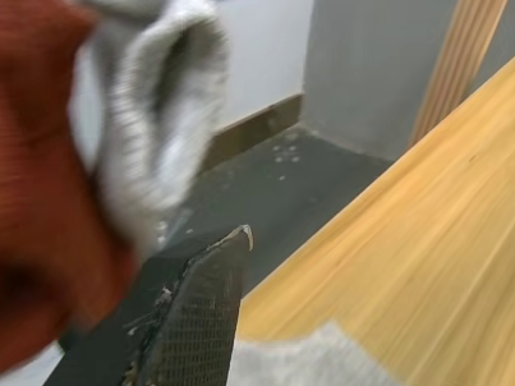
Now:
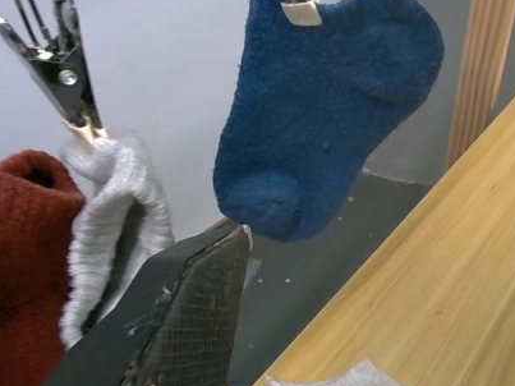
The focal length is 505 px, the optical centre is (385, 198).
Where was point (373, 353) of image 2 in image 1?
[340, 315]
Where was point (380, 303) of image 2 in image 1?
[348, 263]
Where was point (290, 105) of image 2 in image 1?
moved
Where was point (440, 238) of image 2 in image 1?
[415, 203]
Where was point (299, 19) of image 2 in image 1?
moved
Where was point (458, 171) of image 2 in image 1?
[437, 137]
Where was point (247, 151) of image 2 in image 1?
moved
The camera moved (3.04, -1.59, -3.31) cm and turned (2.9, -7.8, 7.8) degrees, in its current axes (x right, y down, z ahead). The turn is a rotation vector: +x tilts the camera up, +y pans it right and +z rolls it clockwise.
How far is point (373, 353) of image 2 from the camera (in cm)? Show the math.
In image 1: (340, 315)
Lens distortion: small
Corrected for the turn = (340, 315) rotated by (-2.9, 7.8, -7.8) degrees = (427, 343)
Parallax in x = 427 - 373 = 54 px
Pixels from centre = 427 - 385 = 42 px
Depth = (focal length * move right - pixels from centre * move ahead) / parallax = (505 * 3.04 - 42 * (-3.31)) / 54 = (1535.2 - (-139.02)) / 54 = 1674.22 / 54 = 31.0 cm
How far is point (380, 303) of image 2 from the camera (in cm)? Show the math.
In image 1: (348, 263)
Lens distortion: small
Corrected for the turn = (348, 263) rotated by (-2.9, 7.8, -7.8) degrees = (428, 289)
Parallax in x = 428 - 380 = 48 px
Pixels from centre = 428 - 385 = 43 px
Depth = (focal length * move right - pixels from centre * move ahead) / parallax = (505 * 3.04 - 43 * (-3.31)) / 48 = (1535.2 - (-142.33)) / 48 = 1677.53 / 48 = 34.9 cm
